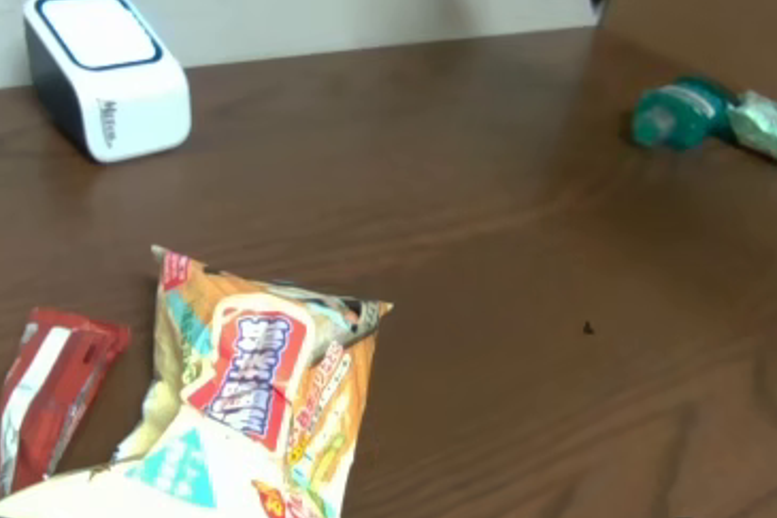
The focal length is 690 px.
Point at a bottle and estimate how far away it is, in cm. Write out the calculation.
Pixel: (682, 109)
Edge pixels: (635, 112), (724, 112)
Size in pixels = 724 − 635 = 89 px
Real size ≈ 9.2 cm
Depth = focal length × real size / size in pixels = 690 × 9.2 / 89 = 71.3 cm
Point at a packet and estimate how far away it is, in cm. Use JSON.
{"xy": [205, 516], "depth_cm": 23.1}
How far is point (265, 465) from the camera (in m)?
0.260
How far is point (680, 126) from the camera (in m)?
0.695
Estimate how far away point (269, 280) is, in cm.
43.5
